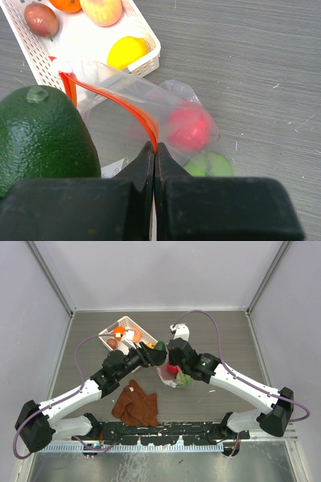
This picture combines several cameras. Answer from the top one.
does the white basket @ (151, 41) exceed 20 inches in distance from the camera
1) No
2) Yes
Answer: 1
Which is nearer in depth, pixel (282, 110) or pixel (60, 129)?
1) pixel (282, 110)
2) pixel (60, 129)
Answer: 2
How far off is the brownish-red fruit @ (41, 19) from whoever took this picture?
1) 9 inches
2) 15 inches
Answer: 2
